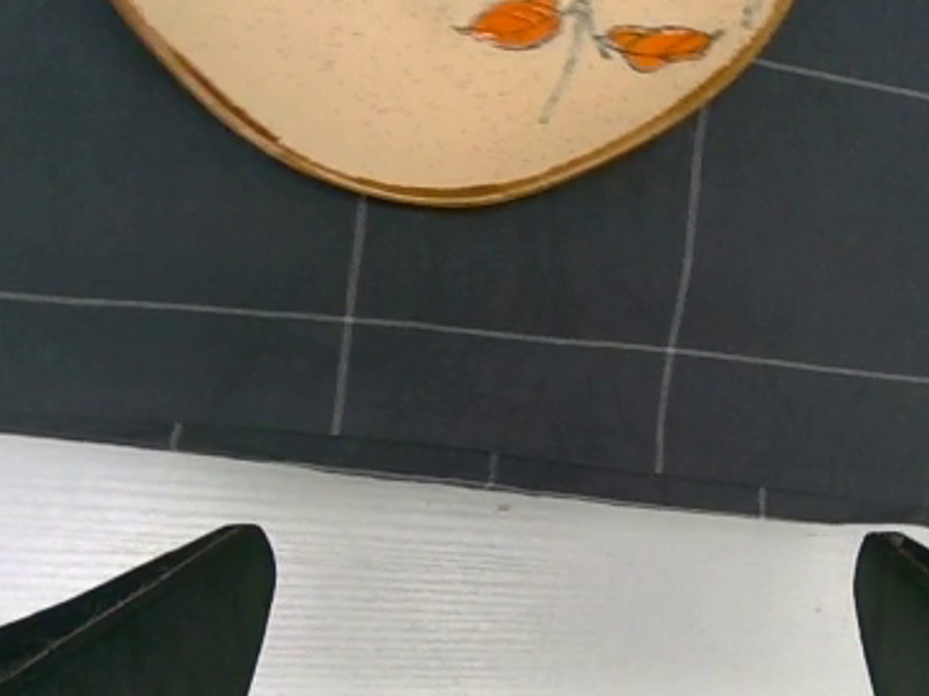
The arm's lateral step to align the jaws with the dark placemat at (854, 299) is 8.5 centimetres right.
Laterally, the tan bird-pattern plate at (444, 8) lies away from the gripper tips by 3.7 centimetres left.
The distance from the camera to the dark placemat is 31.2 centimetres.
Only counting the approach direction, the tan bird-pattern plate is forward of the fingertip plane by 17.5 centimetres.
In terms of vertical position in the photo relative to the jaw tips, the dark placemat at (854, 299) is further up.
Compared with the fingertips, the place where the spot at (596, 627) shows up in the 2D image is lower.
